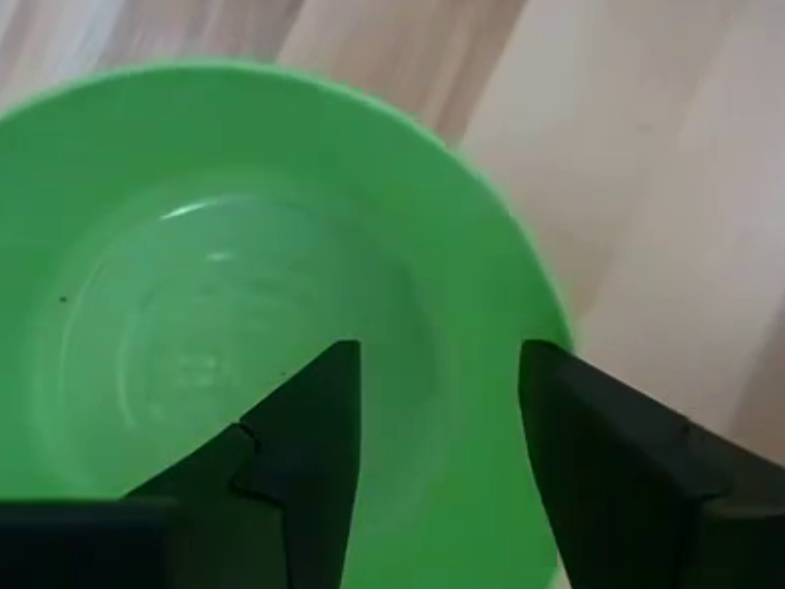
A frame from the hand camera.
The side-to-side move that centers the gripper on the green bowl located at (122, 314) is 67 millimeters to the left.
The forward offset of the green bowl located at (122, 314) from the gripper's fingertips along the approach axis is 31 millimeters.
